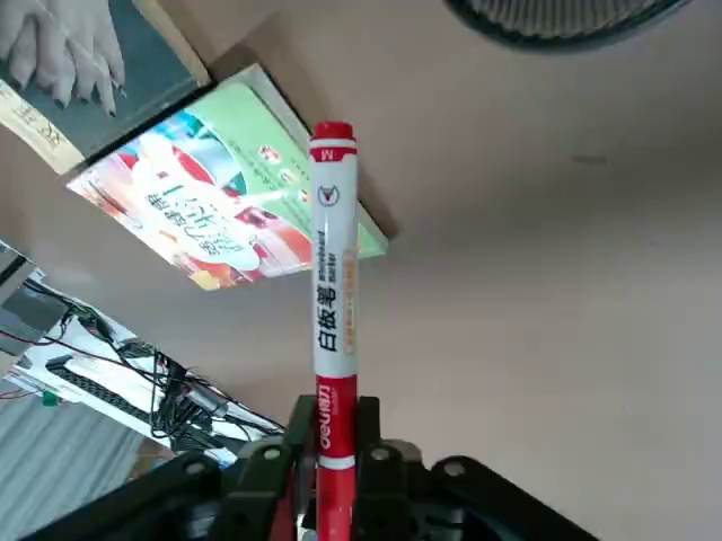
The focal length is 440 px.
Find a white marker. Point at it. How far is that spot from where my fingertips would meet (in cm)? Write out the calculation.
Where the fingertips would meet: pixel (339, 418), depth ≈ 15.6 cm
White marker: pixel (334, 272), depth ≈ 12.4 cm
Ahead = object depth - fingertip depth = 12.4 - 15.6 = -3.2 cm
Right of the fingertips ≈ 0.0 cm
Down from the fingertips ≈ -5.2 cm
Distance = √(ahead² + right² + down²) = √((-3.2)² + 0.0² + (-5.2)²) = 6.1 cm
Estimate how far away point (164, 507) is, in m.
0.09
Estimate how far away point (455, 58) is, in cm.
23.9
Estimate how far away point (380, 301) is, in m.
0.44
